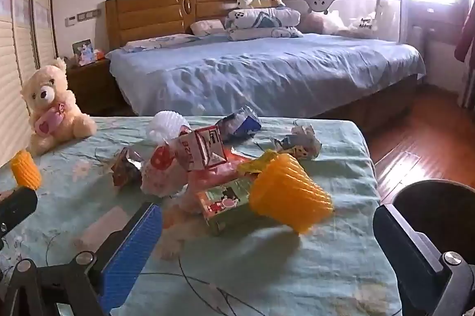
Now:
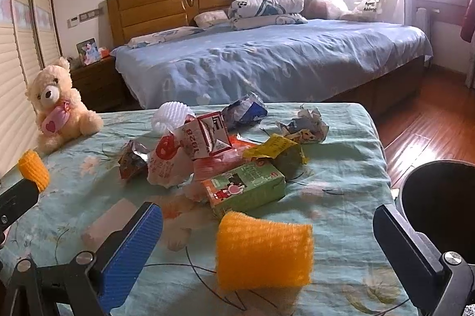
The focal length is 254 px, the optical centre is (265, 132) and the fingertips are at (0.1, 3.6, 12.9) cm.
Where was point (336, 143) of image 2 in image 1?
[328, 160]
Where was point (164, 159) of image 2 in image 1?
[159, 169]
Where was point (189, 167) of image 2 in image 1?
[184, 178]
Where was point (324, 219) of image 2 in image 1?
[315, 234]
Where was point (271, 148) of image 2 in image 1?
[265, 163]
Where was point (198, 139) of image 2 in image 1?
[194, 151]
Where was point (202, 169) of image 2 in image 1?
[196, 180]
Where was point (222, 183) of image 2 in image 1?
[216, 196]
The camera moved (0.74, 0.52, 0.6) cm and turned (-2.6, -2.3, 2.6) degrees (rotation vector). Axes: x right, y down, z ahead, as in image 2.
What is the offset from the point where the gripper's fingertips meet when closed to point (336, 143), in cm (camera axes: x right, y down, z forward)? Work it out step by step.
Match in image 1: (328, 160)
Lens distortion: small
Without the rotation = (328, 160) rotated by (2.6, 2.3, -2.6) degrees = (340, 145)
Disparity in x = 340 − 336 = 4 px, too small to triangulate
Estimated depth ≈ 35.9 cm
Right of the camera ≈ 10.3 cm
Down from the camera ≈ 1.7 cm
Offset = (right, down, depth) − fingertips = (10.3, 1.7, 35.9) − (0.1, 3.6, 12.9) = (10.2, -1.9, 23.0) cm
Would the fingertips close on that exact spot? no
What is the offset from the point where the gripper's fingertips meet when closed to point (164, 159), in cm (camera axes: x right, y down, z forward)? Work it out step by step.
Match in image 1: (159, 169)
Lens distortion: small
Without the rotation = (159, 169) rotated by (2.6, 2.3, -2.6) degrees = (173, 161)
Disparity in x = 173 − 164 = 9 px, too small to triangulate
Estimated depth ≈ 30.7 cm
Right of the camera ≈ -13.0 cm
Down from the camera ≈ 3.5 cm
Offset = (right, down, depth) − fingertips = (-13.0, 3.5, 30.7) − (0.1, 3.6, 12.9) = (-13.1, -0.1, 17.8) cm
Would the fingertips close on that exact spot? no
